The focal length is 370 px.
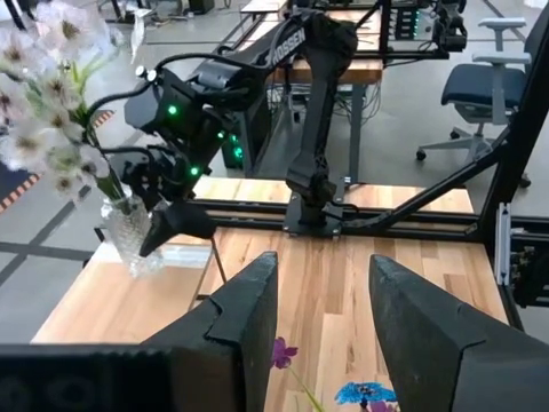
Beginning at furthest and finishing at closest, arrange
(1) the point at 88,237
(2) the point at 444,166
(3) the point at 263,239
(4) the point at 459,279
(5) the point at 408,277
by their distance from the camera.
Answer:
1. (2) the point at 444,166
2. (1) the point at 88,237
3. (3) the point at 263,239
4. (4) the point at 459,279
5. (5) the point at 408,277

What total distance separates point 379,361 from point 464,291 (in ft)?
0.733

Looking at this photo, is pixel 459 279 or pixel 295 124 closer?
pixel 459 279

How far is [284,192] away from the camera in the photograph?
3.065ft

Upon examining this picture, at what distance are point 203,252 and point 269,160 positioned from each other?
1801mm

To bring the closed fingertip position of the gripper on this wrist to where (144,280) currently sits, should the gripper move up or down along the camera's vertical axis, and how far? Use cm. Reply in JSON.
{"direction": "down", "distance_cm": 9.3}

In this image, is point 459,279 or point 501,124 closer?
point 459,279

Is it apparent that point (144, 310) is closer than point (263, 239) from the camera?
Yes

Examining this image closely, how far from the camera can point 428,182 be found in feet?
7.301

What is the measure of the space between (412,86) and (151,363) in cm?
369.5

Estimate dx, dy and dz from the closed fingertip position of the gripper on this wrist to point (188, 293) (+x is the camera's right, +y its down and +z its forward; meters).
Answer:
(-0.141, 0.107, 0.434)

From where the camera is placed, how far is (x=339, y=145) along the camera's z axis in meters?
2.603

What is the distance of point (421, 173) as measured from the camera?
2.303 metres

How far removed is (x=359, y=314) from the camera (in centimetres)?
65.3

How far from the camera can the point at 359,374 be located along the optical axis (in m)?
0.569

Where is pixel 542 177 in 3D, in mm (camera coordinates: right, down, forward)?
(1700, -178, 2234)

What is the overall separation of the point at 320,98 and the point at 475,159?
0.303 meters

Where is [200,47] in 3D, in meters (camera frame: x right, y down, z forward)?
(-0.827, -1.789, 4.229)

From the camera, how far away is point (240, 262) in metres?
0.778

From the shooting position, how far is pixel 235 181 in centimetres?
98.9

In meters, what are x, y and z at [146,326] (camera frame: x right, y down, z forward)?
(-0.171, 0.162, 0.504)

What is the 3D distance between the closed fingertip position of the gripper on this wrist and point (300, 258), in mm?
671

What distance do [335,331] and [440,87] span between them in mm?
3231

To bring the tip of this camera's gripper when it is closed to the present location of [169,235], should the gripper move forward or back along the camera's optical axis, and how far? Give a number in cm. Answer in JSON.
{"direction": "forward", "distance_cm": 39.1}

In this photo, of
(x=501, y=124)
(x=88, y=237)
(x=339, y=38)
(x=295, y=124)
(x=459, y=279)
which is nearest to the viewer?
(x=339, y=38)

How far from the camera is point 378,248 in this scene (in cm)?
76.9

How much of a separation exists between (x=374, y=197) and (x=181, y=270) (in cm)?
51.4
